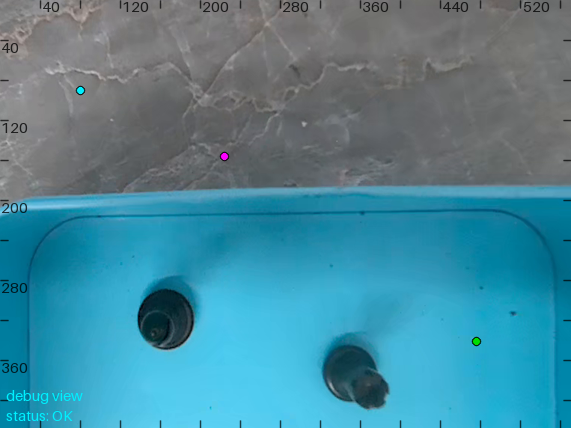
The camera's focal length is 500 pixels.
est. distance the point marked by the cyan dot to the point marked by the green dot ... 16.2 cm
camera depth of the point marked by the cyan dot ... 17.7 cm
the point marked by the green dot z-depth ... 18.5 cm
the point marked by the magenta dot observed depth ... 18.2 cm
